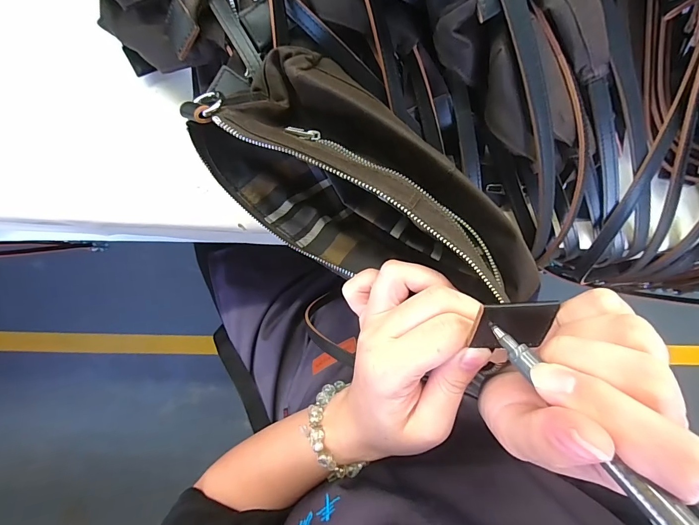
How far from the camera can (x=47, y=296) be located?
1.065 metres

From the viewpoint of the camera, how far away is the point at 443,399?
17.3 cm

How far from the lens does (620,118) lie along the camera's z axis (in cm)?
25.3

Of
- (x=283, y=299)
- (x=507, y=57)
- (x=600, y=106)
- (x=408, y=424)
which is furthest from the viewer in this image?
(x=283, y=299)

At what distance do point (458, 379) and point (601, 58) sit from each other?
230mm

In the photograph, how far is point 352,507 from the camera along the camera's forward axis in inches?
8.63

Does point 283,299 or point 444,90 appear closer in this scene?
point 444,90

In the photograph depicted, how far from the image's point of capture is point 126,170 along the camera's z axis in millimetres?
566

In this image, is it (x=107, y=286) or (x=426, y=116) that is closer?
(x=426, y=116)

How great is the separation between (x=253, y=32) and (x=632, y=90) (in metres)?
0.259

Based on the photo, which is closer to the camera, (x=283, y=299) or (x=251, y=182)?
(x=251, y=182)

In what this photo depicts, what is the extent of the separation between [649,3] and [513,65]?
13.6 centimetres

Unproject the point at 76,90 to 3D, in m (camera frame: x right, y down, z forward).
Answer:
(-0.362, -0.228, 0.477)

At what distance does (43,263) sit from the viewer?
3.504 ft

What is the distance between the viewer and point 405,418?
0.179 metres

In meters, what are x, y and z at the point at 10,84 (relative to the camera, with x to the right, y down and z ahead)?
(-0.367, -0.193, 0.388)

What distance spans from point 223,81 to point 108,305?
1224mm

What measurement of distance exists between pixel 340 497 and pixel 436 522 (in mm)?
62

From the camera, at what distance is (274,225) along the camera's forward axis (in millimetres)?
241

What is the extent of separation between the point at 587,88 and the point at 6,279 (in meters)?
1.396

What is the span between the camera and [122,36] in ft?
0.890

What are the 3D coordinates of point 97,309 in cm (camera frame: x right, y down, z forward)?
(-82.1, 15.2, 116.8)

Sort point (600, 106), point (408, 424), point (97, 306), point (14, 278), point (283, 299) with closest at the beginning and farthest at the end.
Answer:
point (408, 424)
point (600, 106)
point (283, 299)
point (14, 278)
point (97, 306)
